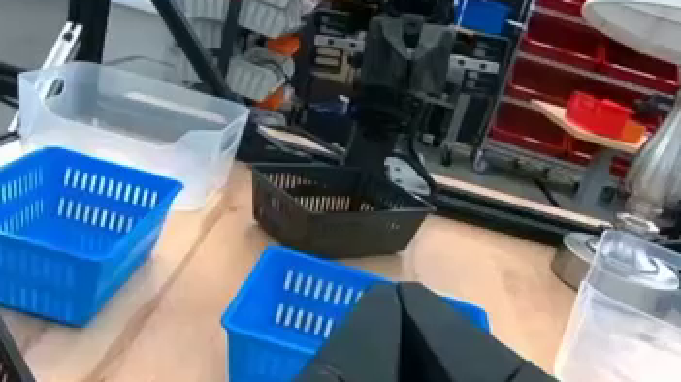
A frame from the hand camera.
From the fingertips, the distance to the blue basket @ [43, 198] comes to 427 millimetres.
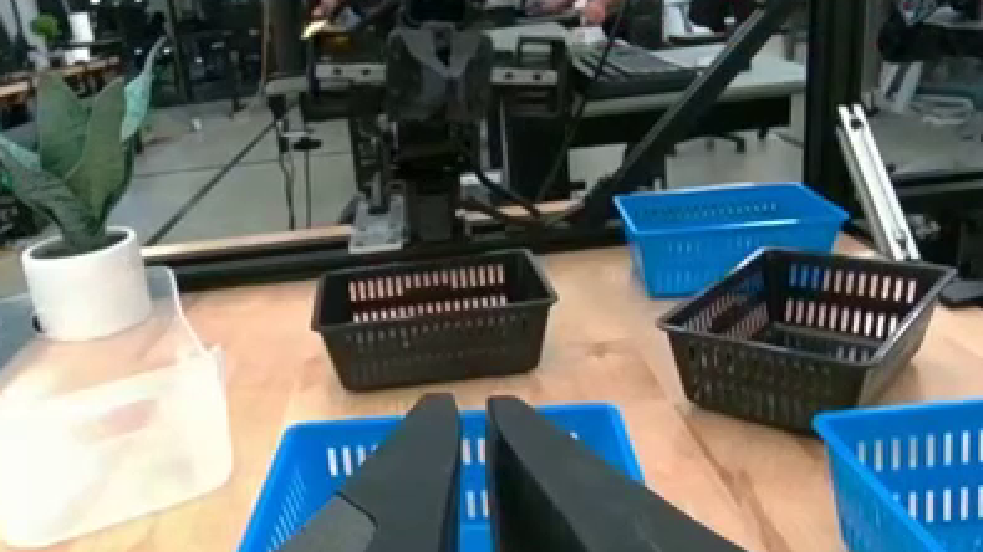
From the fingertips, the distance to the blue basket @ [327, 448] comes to 279 millimetres.
